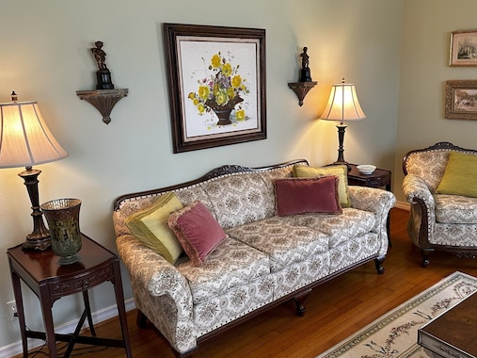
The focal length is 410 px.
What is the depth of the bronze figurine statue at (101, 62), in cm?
266.4
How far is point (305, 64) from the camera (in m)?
3.848
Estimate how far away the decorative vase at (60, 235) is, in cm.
220.1
